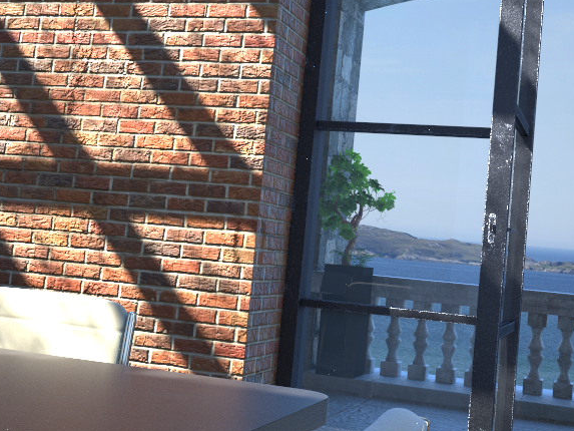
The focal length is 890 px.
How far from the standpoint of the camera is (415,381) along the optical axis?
3953 millimetres

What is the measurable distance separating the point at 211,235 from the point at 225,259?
12 centimetres

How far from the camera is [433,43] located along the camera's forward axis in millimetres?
4032

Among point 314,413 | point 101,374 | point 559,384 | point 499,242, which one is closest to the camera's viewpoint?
point 314,413

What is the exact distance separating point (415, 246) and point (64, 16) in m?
1.93

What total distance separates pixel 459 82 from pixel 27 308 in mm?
2302

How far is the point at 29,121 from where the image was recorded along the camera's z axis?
4.18 m

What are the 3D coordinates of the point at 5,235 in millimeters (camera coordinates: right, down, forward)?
(-1289, 88, 4180)

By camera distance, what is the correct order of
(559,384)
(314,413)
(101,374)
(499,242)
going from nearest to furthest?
(314,413)
(101,374)
(499,242)
(559,384)

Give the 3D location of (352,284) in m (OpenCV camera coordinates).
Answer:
(0.30, 0.32, 4.09)

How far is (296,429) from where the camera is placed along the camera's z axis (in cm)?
157

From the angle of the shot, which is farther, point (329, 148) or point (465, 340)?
point (329, 148)

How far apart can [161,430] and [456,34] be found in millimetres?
3049

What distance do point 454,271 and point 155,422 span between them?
271 centimetres

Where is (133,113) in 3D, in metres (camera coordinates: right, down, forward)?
(-0.68, -0.45, 3.99)

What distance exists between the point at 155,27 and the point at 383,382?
6.19 ft

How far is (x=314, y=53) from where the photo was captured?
4140 mm

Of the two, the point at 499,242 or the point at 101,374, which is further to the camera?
the point at 499,242

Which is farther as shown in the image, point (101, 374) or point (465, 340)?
point (465, 340)

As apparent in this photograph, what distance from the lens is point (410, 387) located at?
13.0 feet

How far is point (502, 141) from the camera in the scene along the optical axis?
3.07 metres

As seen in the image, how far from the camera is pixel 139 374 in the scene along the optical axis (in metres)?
1.86

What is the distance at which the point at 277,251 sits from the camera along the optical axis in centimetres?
400
